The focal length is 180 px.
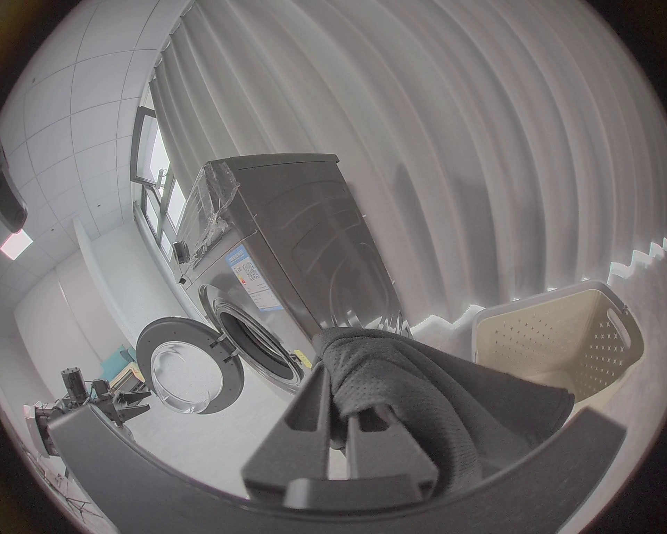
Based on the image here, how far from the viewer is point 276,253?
0.261 meters

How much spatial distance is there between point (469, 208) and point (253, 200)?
694mm

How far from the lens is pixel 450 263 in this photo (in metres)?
0.652

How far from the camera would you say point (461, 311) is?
73.0cm

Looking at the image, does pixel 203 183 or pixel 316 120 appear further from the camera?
pixel 316 120

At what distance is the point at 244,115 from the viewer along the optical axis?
26.93 inches

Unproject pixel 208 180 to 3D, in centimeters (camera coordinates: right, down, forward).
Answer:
(-17.3, -11.9, 20.3)

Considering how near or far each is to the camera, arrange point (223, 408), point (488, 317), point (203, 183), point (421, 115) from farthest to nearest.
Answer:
point (223, 408) → point (421, 115) → point (488, 317) → point (203, 183)

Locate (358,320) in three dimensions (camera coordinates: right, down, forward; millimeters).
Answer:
(56, 122, 395)

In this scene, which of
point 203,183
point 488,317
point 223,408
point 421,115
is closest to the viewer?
point 203,183

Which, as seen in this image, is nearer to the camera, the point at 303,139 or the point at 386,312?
the point at 386,312

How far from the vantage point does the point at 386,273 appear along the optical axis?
58.8 centimetres

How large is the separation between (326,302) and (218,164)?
0.284m

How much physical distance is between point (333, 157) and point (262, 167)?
0.966 ft

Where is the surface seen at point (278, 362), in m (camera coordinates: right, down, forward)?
(-0.203, 0.353, 0.598)

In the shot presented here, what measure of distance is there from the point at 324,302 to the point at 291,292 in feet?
0.238

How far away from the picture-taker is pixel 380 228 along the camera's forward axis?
2.305 ft

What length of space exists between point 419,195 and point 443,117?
283 mm

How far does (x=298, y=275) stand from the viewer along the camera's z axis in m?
0.288

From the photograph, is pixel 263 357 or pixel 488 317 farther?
pixel 263 357

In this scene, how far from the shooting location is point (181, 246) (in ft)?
1.165

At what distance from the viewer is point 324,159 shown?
44.7cm

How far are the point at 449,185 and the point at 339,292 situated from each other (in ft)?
1.926
